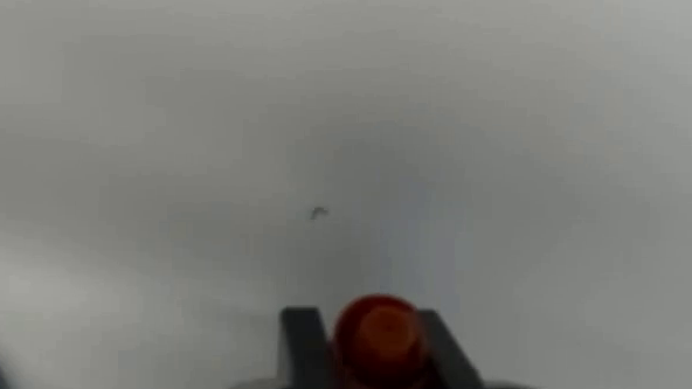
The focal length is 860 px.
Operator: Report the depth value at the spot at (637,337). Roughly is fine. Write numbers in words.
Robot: Twenty-five centimetres
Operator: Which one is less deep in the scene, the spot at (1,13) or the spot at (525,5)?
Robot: The spot at (1,13)
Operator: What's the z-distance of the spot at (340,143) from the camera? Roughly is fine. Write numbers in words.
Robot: Nineteen centimetres
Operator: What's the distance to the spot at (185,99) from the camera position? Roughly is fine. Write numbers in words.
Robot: Eighteen centimetres
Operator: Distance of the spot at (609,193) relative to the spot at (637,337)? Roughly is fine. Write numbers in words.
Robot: Five centimetres
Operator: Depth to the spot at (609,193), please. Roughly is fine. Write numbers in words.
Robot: Twenty-two centimetres
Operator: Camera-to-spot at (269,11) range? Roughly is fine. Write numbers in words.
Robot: Eighteen centimetres
